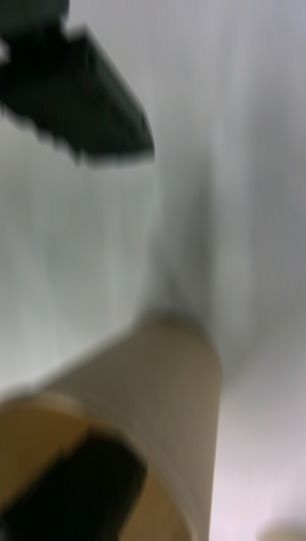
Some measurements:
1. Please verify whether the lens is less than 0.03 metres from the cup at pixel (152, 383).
no
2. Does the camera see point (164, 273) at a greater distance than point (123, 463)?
yes
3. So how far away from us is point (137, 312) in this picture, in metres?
0.142 metres
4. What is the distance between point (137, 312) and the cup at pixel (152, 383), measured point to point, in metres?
0.068 metres
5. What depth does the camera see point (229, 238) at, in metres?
0.118 metres
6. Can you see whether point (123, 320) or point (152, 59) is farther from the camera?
point (123, 320)
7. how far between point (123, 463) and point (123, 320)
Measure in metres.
0.077 metres
